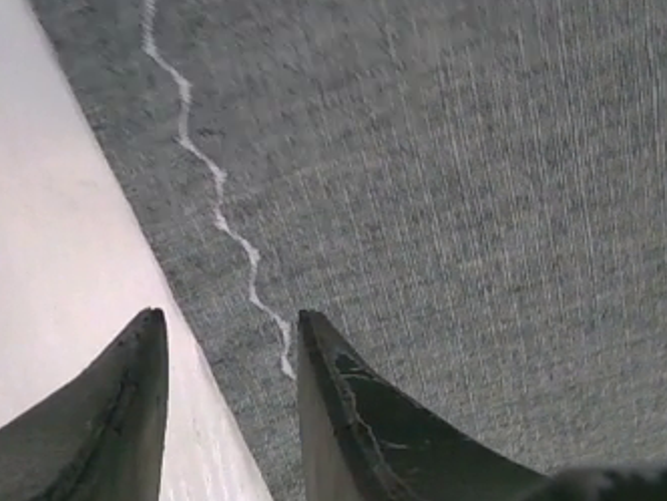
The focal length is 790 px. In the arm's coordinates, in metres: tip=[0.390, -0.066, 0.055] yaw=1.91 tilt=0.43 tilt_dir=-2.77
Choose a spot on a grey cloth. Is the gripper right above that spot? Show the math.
Grey cloth: at (519, 21)
Where the gripper would land: (233, 237)
Offset right in the picture ≈ 0.060 m
Offset up in the picture ≈ 0.051 m
Picture right, in the arm's axes = (cos(yaw), sin(yaw)) = (cos(1.91), sin(1.91)) = (-0.333, 0.943)
Picture up, in the arm's axes = (-sin(yaw), cos(yaw)) = (-0.943, -0.333)
Move = offset right * picture right + offset up * picture up = 0.060 * (-0.333, 0.943) + 0.051 * (-0.943, -0.333) = (-0.068, 0.040) m
Goal = tip + move = (0.390, -0.066) + (-0.068, 0.040) = (0.322, -0.026) m
Distance to move = sqrt((-0.068)^2 + 0.040^2) = 0.079 m
Lined up (within 0.02 m)? 0.079 >= 0.02, so no
